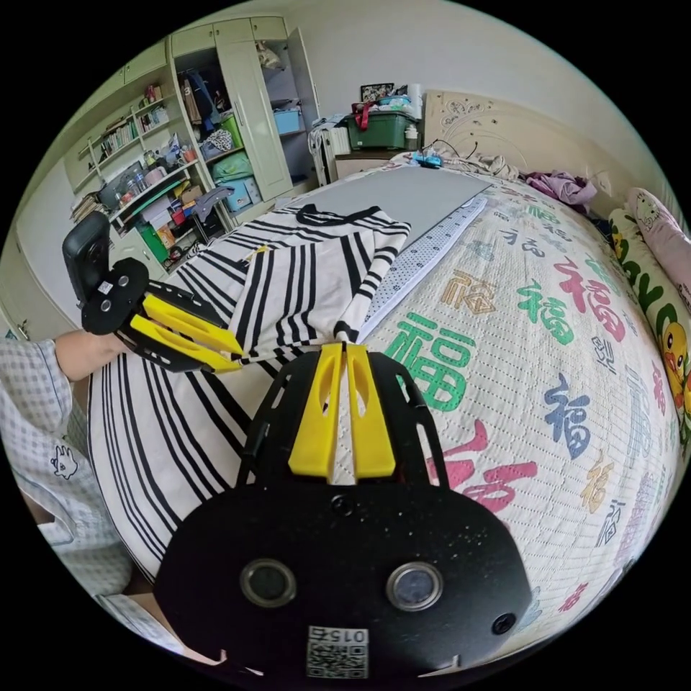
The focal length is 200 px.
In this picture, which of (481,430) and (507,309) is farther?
(507,309)

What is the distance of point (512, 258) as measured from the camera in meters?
0.388

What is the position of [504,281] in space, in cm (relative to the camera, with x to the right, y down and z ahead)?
(35.9, -15.3, 34.8)

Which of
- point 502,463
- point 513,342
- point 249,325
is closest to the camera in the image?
point 502,463

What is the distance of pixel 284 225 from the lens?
64.5cm

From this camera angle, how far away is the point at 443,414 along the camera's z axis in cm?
23.8

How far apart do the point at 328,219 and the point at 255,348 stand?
524mm

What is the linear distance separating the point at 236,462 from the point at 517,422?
39.4cm

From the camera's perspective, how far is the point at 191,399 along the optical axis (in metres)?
0.311

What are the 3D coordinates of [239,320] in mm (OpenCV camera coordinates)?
(-206, -60, 375)

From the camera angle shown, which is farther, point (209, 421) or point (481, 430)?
point (209, 421)

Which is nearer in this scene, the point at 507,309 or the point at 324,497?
the point at 324,497

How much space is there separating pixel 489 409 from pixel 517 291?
0.280 m

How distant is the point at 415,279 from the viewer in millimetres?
387

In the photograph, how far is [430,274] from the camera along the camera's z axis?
15.37 inches

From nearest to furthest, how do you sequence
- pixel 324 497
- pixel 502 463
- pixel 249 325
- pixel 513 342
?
pixel 324 497 → pixel 502 463 → pixel 513 342 → pixel 249 325

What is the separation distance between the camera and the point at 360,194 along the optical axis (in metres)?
0.762

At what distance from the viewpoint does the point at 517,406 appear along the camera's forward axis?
0.215m

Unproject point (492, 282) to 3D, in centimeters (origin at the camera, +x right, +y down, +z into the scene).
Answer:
(32.3, -14.6, 35.2)

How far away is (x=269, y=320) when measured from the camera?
359 millimetres

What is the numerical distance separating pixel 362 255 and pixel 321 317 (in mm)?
188

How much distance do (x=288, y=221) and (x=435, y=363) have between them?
0.722 m

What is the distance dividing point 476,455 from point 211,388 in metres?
0.422
